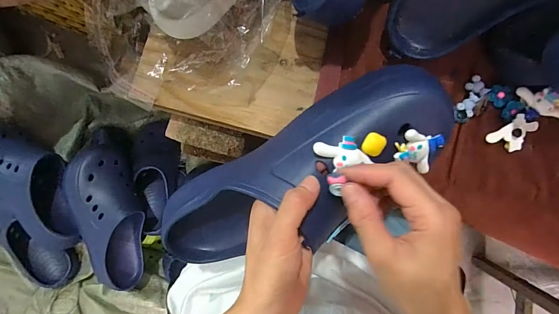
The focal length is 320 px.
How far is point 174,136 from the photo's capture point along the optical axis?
416 mm

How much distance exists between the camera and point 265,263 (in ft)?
0.731

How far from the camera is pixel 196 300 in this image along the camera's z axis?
43.5 centimetres

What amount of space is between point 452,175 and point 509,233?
0.099 meters

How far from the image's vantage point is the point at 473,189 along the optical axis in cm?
36.8

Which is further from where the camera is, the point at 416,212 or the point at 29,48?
the point at 29,48

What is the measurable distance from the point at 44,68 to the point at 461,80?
86.6 centimetres

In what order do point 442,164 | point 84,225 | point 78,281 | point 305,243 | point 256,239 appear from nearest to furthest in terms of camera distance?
point 256,239
point 305,243
point 442,164
point 84,225
point 78,281

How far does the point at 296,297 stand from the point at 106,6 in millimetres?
394

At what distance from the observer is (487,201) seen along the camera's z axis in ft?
1.221

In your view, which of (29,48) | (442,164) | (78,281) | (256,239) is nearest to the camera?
(256,239)

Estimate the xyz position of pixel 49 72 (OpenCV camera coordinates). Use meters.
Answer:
(-0.547, -0.201, 0.769)

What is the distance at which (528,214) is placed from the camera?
1.192 feet

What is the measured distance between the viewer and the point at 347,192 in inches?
9.37

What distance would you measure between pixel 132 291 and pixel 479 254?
0.996m

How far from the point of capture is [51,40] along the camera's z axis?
1.091 m

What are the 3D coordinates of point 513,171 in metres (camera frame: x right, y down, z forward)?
(0.264, 0.016, 0.365)

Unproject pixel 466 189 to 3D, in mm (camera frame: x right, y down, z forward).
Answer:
(212, 37, 367)

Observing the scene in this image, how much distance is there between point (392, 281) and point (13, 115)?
90.4cm

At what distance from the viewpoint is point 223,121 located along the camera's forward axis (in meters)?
0.380

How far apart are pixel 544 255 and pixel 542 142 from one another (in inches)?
5.19

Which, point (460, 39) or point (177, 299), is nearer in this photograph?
point (460, 39)
